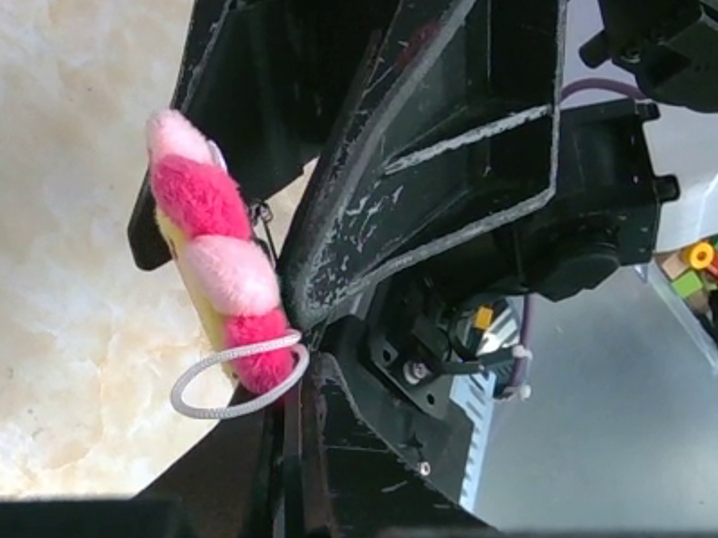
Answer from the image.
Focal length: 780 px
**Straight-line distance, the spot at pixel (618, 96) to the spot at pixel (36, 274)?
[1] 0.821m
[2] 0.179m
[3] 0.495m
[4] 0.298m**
4

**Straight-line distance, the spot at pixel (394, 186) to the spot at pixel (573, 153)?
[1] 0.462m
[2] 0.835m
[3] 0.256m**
3

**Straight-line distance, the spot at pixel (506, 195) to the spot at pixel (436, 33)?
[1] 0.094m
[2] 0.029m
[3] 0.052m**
3

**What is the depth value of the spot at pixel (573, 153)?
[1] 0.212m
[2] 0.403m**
2

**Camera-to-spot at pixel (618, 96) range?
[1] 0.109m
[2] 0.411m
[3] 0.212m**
2

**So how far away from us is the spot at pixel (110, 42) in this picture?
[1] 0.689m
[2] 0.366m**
2

